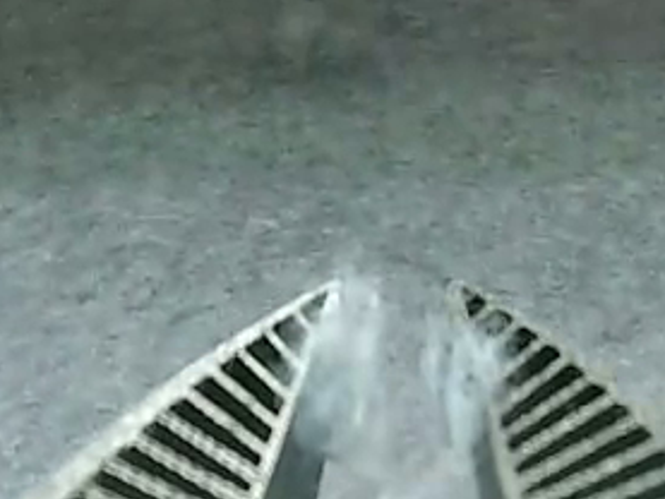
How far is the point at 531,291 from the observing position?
306 mm

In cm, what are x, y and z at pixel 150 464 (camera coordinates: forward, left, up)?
(10.4, 1.7, -2.0)

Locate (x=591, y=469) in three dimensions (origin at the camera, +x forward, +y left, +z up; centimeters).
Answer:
(10.0, -2.4, -2.0)

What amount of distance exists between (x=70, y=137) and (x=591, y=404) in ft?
0.98

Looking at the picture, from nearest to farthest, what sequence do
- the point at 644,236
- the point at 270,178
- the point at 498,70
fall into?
1. the point at 644,236
2. the point at 270,178
3. the point at 498,70

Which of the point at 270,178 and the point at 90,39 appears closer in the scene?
the point at 270,178

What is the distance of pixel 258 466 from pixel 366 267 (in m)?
0.21

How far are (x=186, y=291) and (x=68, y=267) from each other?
0.04 m

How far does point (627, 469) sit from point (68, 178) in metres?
0.29

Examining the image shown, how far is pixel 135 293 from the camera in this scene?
0.32 meters

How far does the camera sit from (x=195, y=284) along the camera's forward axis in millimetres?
319

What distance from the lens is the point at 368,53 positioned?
405mm

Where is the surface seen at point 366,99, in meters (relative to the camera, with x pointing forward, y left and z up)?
(0.383, -0.012, 0.053)

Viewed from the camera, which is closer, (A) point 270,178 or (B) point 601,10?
(A) point 270,178

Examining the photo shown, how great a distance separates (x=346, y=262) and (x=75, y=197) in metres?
0.09

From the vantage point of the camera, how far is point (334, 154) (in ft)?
1.18

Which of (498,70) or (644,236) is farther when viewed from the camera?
(498,70)

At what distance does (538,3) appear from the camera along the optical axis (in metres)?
0.43

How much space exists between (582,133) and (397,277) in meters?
0.09

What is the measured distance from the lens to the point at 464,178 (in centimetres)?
34.5

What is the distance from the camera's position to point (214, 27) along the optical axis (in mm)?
428

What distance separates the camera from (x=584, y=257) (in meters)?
0.31

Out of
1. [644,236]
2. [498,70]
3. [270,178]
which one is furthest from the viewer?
[498,70]
